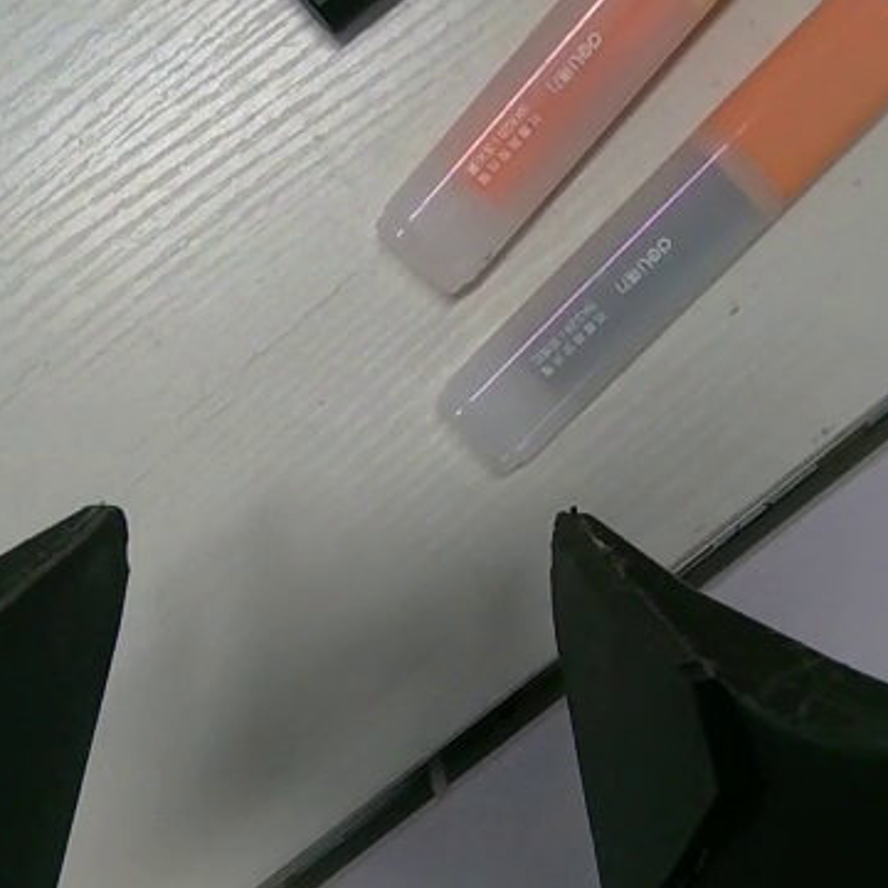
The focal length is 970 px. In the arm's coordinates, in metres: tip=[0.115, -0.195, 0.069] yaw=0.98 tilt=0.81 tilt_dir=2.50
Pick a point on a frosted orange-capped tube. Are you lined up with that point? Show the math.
Frosted orange-capped tube: pixel (822, 87)
Going straight down, the gripper lands at: (331, 481)
Error right in the image ≈ 0.095 m
Error up in the image ≈ 0.078 m
Image right, in the arm's axes = (cos(yaw), sin(yaw)) = (cos(0.98), sin(0.98)) = (0.557, 0.830)
Image up, in the arm's axes = (-sin(yaw), cos(yaw)) = (-0.830, 0.557)
Move = error right × image right + error up × image up = 0.095 × (0.557, 0.830) + 0.078 × (-0.830, 0.557) = (-0.012, 0.122) m
New position = tip + move = (0.115, -0.195) + (-0.012, 0.122) = (0.103, -0.073) m
Distance to move = √((-0.012)² + 0.122²) = 0.123 m
Lined up (within 0.02 m)? 0.123 ≥ 0.02, so no
